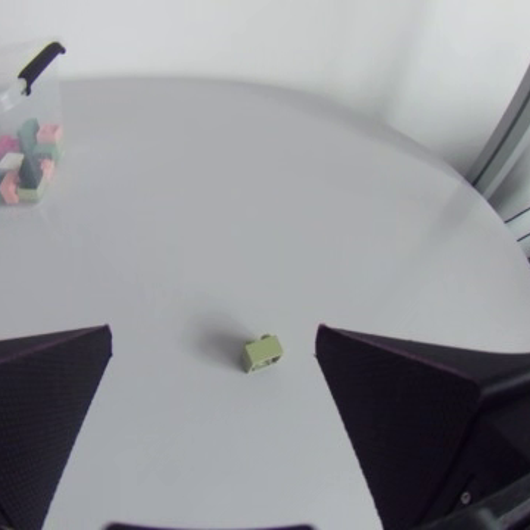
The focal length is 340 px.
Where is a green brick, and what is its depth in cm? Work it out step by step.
Position in the image: (262, 351)
Edges: (243, 361), (279, 344)
Size in pixels = √((279 − 243)² + (361 − 344)²) = 40 px
Actual size ≈ 3.5 cm
Depth = focal length × actual size ÷ size in pixels = 340 × 3.5 ÷ 40 = 29.8 cm
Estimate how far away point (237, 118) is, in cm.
54.5
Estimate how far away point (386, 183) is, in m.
0.480
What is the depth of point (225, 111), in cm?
55.7
